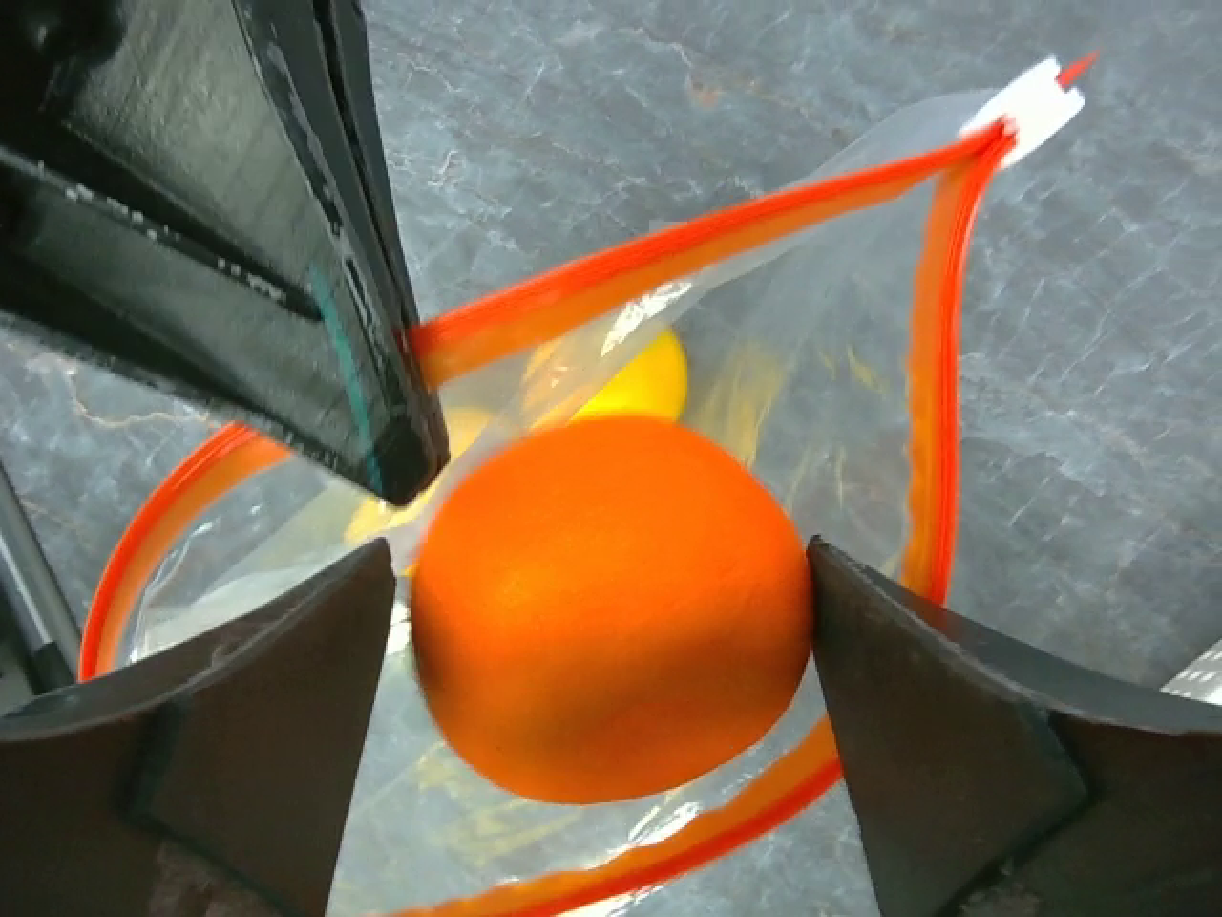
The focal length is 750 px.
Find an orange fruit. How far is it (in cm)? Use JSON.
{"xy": [613, 616], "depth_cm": 12.1}
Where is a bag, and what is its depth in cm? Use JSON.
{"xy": [808, 297], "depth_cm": 35.0}
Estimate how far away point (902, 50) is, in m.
0.358
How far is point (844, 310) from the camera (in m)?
0.345
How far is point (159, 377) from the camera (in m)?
0.114
